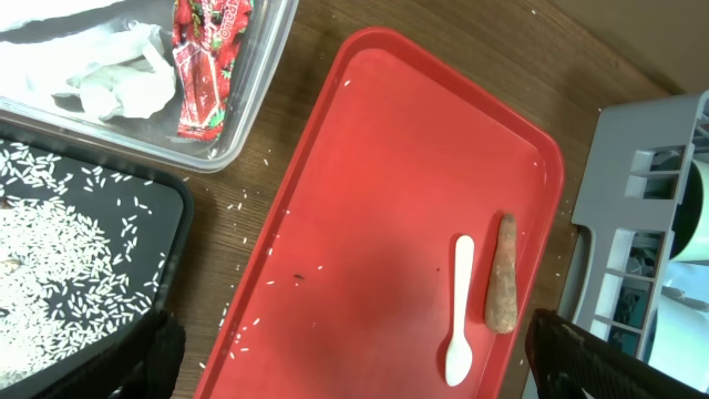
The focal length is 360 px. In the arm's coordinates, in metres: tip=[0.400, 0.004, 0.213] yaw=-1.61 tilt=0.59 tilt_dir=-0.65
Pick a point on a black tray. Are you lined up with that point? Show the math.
Black tray: pixel (168, 201)
Spot straight below the gripper: (258, 244)
Error right in the image ≈ -0.068 m
Error up in the image ≈ 0.035 m
Image right, in the arm's axes = (cos(yaw), sin(yaw)) = (cos(-1.61), sin(-1.61)) = (-0.039, -0.999)
Image up, in the arm's axes = (-sin(yaw), cos(yaw)) = (0.999, -0.039)
Move = error right * image right + error up * image up = -0.068 * (-0.039, -0.999) + 0.035 * (0.999, -0.039) = (0.038, 0.067) m
Goal = tip + move = (0.400, 0.004) + (0.038, 0.067) = (0.438, 0.071) m
Distance to move = sqrt(0.038^2 + 0.067^2) = 0.077 m
Lined up (within 0.02 m)? 0.077 >= 0.02, so no
